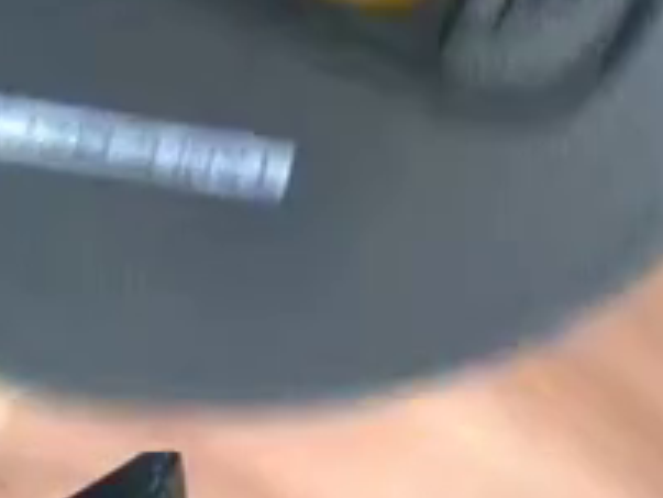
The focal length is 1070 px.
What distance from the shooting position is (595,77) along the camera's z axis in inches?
11.21

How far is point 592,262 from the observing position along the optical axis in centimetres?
28.7

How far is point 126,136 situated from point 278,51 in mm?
46

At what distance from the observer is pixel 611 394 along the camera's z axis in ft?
0.94

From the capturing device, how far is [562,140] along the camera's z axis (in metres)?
0.28

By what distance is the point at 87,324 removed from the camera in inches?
11.34

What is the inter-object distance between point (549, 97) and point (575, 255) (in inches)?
1.69

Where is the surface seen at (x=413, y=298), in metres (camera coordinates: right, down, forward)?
(0.023, 0.014, 0.287)

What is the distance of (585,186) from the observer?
286 millimetres

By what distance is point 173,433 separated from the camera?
290 millimetres

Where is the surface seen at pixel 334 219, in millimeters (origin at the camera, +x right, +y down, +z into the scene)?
(1, -8, 287)

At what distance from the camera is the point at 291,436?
28.9cm

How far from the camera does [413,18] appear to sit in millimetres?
284

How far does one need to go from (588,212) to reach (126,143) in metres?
0.12

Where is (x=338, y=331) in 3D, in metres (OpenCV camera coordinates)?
(0.002, 0.022, 0.288)

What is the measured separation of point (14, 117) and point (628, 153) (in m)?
0.16

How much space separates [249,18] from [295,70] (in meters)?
0.02
